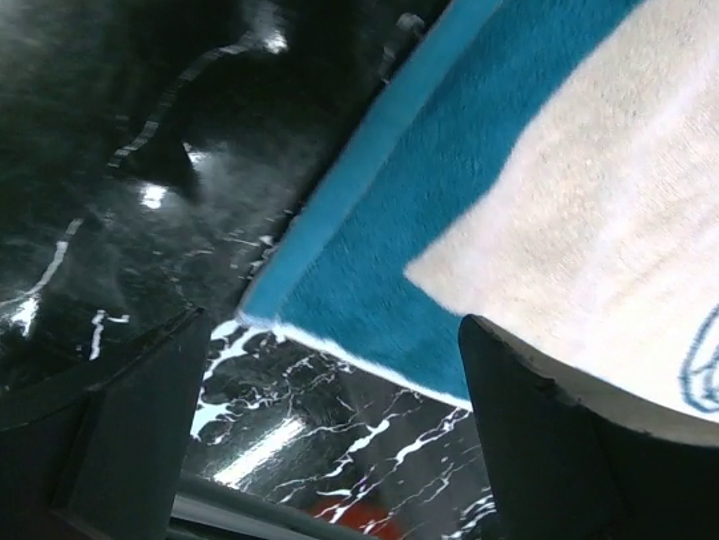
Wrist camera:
**Question:** What's the distance to the spot at (626,468) from the camera position? Reply in plain English.
**Answer:** The camera is 6.6 cm from the spot at (626,468).

**Question:** If I'm looking through this camera, how far away is the spot at (399,109)? Reply in plain English.
**Answer:** 17.0 cm, roughly.

**Question:** between the spot at (287,172) and the spot at (41,146) which is further from camera
Reply in plain English.
**Answer:** The spot at (287,172), it's more distant.

**Question:** Can you see whether the spot at (440,439) or the spot at (483,60) is farther from the camera? Reply in plain English.
**Answer:** I'd go with the spot at (440,439).

**Question:** Find the depth of the spot at (433,21). Reply in plain English.
**Answer:** The camera is 15.6 cm from the spot at (433,21).

**Question:** Estimate the real-world distance between the spot at (433,21) and the spot at (440,439). Reply in plain English.
**Answer:** The distance is about 22.8 cm.

